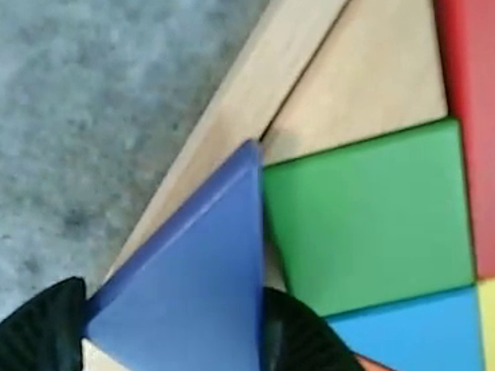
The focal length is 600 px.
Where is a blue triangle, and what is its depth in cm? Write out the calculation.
Pixel: (176, 316)
Opposite edges: (93, 298), (262, 297)
Apparent span = √((262 − 93)² + (298 − 297)²) = 169 px
True span ≈ 3.2 cm
Depth = focal length × true span / apparent span = 600 × 3.2 / 169 = 11.4 cm
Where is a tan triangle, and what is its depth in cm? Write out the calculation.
Pixel: (373, 82)
Opposite edges: (333, 28), (444, 98)
Apparent span = √((444 − 333)² + (98 − 28)²) = 131 px
True span ≈ 2.3 cm
Depth = focal length × true span / apparent span = 600 × 2.3 / 131 = 10.5 cm
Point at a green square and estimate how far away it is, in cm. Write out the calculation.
Pixel: (369, 223)
Opposite edges: (274, 242), (465, 200)
Apparent span = √((465 − 274)² + (242 − 200)²) = 196 px
True span ≈ 3.5 cm
Depth = focal length × true span / apparent span = 600 × 3.5 / 196 = 10.7 cm
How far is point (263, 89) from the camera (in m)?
0.10
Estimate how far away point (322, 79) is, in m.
0.10
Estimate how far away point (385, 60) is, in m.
0.10
